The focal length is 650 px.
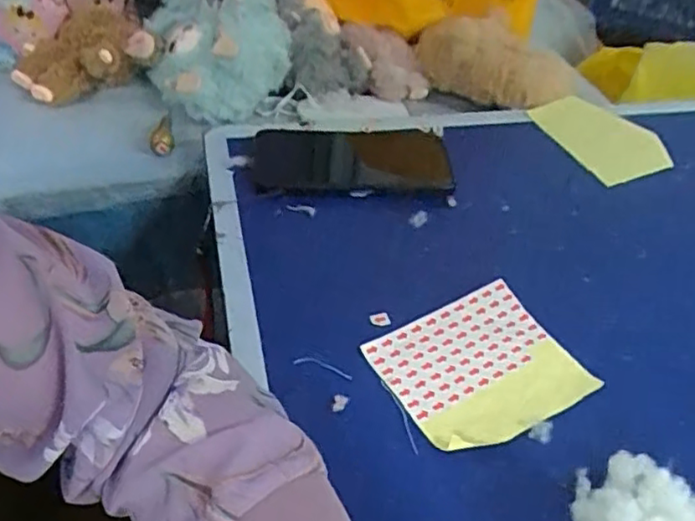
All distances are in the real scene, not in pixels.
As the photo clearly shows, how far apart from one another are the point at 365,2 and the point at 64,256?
46.0 centimetres

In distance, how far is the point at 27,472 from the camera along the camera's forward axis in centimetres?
29.6

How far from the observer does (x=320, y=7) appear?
644 millimetres

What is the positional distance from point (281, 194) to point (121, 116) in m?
0.210

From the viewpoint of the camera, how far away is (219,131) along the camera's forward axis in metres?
0.557

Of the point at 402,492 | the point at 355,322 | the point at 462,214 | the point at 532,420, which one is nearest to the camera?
the point at 402,492

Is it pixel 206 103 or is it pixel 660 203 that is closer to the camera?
pixel 660 203

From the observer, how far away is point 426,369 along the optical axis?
0.406 m

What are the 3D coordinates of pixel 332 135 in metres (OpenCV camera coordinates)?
(-0.012, -0.105, 0.544)

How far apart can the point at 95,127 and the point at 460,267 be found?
0.358 meters

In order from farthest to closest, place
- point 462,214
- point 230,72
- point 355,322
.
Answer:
1. point 230,72
2. point 462,214
3. point 355,322

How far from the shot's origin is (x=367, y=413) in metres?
0.382

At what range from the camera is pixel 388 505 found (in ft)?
1.119

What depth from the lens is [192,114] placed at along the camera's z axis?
601 mm

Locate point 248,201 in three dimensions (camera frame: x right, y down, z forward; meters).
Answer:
(-0.077, -0.046, 0.501)

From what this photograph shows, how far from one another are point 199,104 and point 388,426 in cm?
35.8

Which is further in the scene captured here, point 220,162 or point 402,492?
point 220,162

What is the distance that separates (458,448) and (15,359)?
234mm

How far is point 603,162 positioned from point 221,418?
0.513m

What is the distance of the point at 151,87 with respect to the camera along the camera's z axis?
0.619 metres

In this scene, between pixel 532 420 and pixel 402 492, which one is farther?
pixel 532 420

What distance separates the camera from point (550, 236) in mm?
501

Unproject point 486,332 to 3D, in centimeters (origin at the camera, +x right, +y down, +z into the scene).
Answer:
(9.4, 4.9, 43.3)
